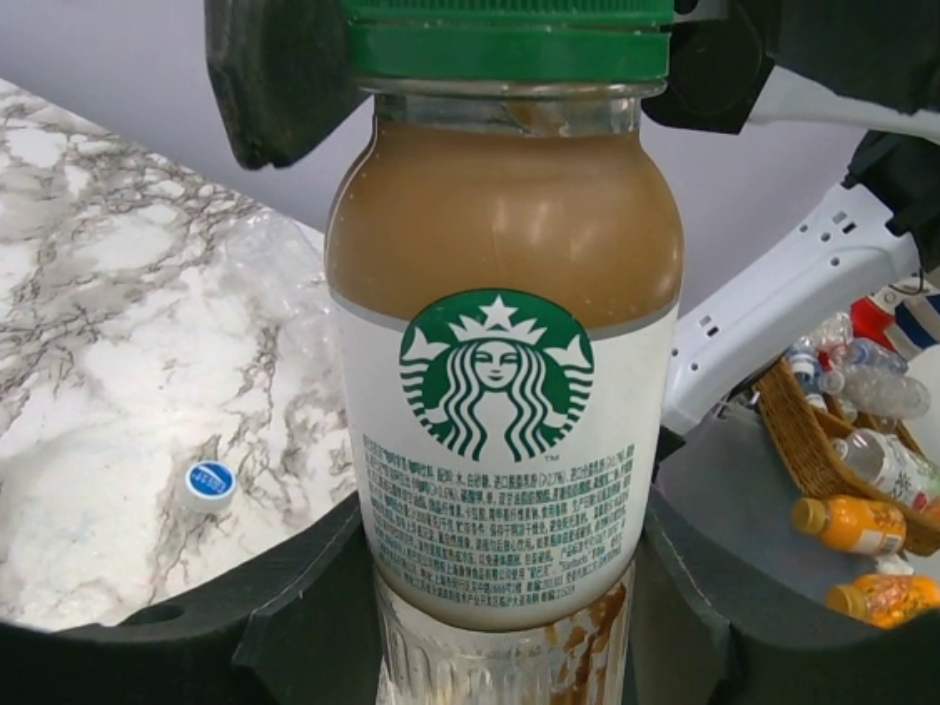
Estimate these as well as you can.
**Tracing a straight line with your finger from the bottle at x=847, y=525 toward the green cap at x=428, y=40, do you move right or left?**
Left

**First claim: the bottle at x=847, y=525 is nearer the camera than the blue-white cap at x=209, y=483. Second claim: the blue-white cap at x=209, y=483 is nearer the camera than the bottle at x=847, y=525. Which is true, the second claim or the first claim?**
The second claim

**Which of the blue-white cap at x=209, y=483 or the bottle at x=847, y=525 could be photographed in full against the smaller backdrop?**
The blue-white cap

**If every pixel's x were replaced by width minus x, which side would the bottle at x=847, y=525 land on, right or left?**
Left

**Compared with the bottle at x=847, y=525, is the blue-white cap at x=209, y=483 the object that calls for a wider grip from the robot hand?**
No

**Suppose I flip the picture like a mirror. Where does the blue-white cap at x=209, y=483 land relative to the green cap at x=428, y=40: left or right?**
Right

